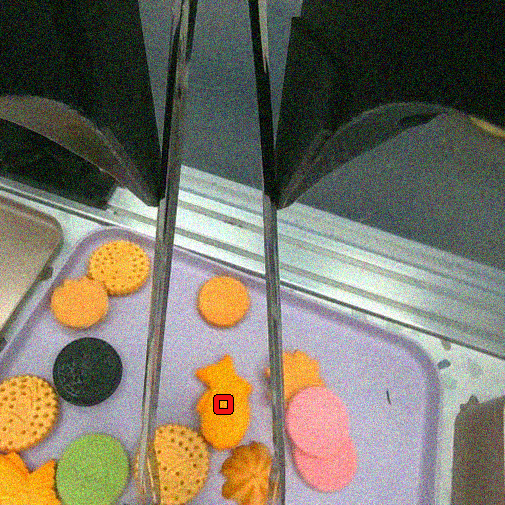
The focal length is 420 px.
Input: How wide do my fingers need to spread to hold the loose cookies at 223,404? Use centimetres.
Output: 3.4 cm
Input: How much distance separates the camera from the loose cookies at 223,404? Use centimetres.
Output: 27.9 cm
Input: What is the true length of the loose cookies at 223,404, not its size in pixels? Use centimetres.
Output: 6.1 cm
